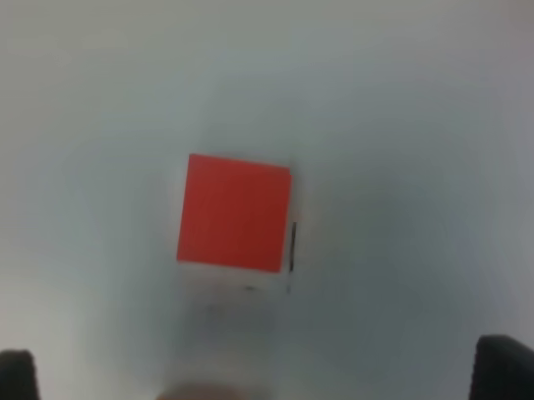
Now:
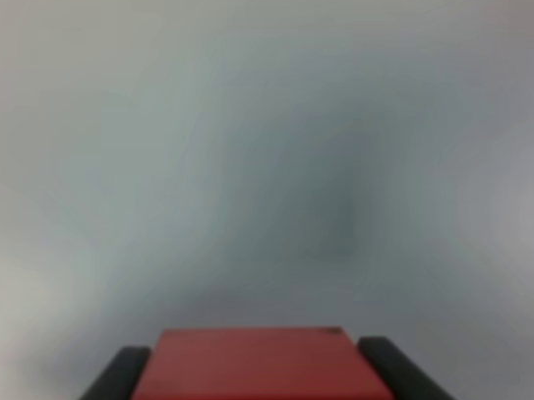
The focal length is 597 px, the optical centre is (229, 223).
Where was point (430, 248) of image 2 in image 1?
[350, 62]
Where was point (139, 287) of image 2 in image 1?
[160, 92]
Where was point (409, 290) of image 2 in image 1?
[338, 90]
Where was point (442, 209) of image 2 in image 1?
[357, 36]
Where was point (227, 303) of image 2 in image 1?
[218, 101]
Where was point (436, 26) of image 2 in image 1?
out of view
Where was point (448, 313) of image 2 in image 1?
[365, 104]
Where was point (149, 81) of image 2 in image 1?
out of view
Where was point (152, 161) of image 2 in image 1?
[164, 10]
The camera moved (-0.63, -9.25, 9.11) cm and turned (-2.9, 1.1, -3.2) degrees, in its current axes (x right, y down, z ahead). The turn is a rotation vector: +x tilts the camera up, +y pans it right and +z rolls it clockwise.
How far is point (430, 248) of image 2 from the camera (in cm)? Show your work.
Match in image 1: (350, 62)
Lens distortion: small
Without the rotation = (350, 62) rotated by (2.9, -1.1, 3.2) degrees = (350, 37)
Shift in y = 37 - 248 = -211 px
Pixels from centre = 37 - 223 = -186 px
Depth = (focal length × move down - pixels from centre × move ahead) / shift = (597 × (-9.25) - (-186) × 9.11) / (-211) = (-5522.25 - (-1694.46)) / (-211) = -3827.79 / (-211) = 18.1 cm
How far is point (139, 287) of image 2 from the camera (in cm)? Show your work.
Match in image 1: (160, 92)
Lens distortion: small
Without the rotation = (160, 92) rotated by (2.9, -1.1, 3.2) degrees = (156, 56)
Shift in y = 56 - 287 = -231 px
Pixels from centre = 56 - 223 = -167 px
Depth = (focal length × move down - pixels from centre × move ahead) / shift = (597 × (-9.25) - (-167) × 9.11) / (-231) = (-5522.25 - (-1521.37)) / (-231) = -4000.88 / (-231) = 17.3 cm
